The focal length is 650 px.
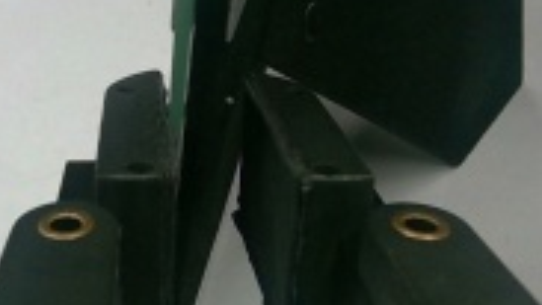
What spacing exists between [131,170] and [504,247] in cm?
14.5

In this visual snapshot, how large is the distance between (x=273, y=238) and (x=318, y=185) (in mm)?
14

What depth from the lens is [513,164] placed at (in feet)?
0.715

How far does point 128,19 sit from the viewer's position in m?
0.291

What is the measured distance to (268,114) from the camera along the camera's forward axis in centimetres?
10.0

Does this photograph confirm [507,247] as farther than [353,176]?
Yes

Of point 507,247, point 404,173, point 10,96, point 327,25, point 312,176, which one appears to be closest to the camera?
point 312,176

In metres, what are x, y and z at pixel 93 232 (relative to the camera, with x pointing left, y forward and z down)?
(0.021, 0.074, 0.010)

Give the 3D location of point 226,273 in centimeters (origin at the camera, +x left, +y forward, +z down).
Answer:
(1.4, 19.5, 3.7)

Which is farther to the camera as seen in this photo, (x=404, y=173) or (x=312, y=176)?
(x=404, y=173)

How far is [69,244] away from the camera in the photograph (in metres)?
0.072

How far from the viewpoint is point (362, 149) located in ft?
0.743

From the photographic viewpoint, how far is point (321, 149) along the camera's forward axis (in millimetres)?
90

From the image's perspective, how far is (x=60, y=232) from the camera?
0.076 meters

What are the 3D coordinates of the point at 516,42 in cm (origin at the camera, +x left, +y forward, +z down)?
(-7.3, 21.0, -3.3)

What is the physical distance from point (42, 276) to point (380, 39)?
0.138m

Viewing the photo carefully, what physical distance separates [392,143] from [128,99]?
14.2 cm

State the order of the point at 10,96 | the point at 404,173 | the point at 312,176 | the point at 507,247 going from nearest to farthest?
the point at 312,176, the point at 507,247, the point at 404,173, the point at 10,96

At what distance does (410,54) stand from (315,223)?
4.58 inches

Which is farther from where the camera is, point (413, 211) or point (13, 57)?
point (13, 57)

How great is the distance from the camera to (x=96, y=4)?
0.985ft

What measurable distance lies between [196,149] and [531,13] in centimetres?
21.2

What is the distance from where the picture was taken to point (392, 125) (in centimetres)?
19.2
